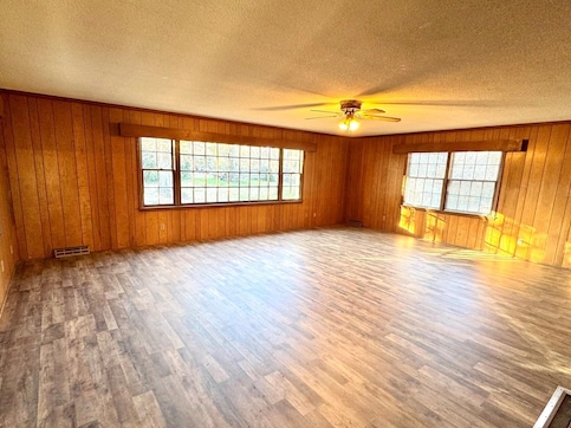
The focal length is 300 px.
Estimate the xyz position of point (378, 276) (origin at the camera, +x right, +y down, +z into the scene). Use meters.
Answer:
(1.31, 0.89, 4.30)

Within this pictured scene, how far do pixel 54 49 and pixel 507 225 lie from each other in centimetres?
699

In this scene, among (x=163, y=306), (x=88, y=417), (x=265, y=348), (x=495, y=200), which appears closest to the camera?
(x=88, y=417)

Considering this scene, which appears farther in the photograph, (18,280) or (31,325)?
(18,280)

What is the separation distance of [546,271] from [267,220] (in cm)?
509

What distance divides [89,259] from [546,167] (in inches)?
295

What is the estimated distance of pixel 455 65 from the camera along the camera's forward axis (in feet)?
8.48

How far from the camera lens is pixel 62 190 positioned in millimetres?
4502

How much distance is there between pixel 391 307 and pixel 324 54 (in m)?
2.56

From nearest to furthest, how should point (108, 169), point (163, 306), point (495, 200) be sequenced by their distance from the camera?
1. point (163, 306)
2. point (108, 169)
3. point (495, 200)

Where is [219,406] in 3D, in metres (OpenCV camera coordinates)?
(-0.41, 1.19, 1.80)

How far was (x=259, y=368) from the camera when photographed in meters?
2.17

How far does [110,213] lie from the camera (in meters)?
4.95

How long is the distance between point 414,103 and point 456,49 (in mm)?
1760

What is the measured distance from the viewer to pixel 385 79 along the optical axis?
300 cm

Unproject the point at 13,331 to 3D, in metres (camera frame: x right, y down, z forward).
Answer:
(-2.34, 1.02, 2.46)

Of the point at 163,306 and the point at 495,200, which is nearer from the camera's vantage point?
the point at 163,306

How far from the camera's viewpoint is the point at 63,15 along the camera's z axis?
1.93m

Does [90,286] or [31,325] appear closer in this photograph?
[31,325]

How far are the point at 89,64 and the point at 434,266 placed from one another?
5177 mm

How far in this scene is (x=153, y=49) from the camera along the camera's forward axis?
96.4 inches

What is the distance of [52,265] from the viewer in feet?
13.5

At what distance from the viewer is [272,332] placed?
2657 millimetres
